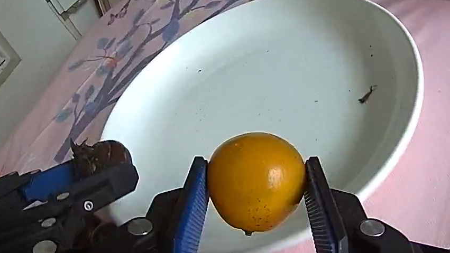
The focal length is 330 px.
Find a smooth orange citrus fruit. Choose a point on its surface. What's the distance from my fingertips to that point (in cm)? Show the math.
Where the fingertips would meet: at (260, 174), depth ≈ 12.9 cm
Smooth orange citrus fruit: at (257, 181), depth ≈ 9.9 cm
Forward = object depth − fingertip depth = 9.9 − 12.9 = -3.0 cm
Right of the fingertips ≈ -0.1 cm
Down from the fingertips ≈ -0.6 cm
Distance = √(forward² + right² + down²) = √((-3.0)² + (-0.1)² + (-0.6)²) = 3.1 cm
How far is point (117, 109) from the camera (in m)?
0.28
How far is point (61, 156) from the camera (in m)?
0.33
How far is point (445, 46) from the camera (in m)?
0.22
